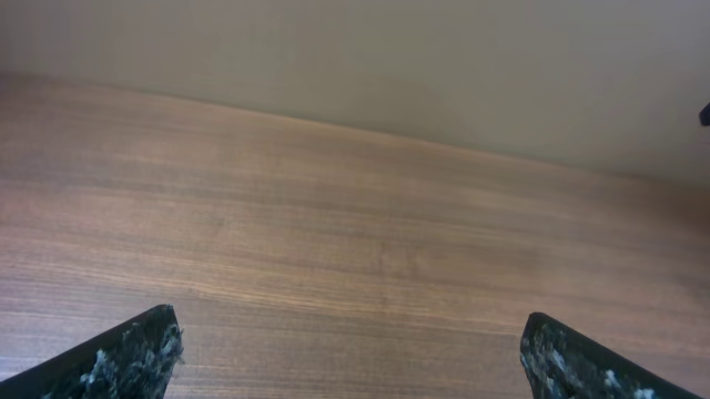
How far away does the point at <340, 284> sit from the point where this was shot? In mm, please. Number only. 326
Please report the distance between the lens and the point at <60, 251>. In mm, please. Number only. 297
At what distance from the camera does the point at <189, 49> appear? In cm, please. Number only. 54.9
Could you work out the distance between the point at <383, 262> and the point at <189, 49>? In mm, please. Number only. 450
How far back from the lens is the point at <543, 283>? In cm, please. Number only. 38.1
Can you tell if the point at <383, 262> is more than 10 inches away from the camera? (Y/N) Y.
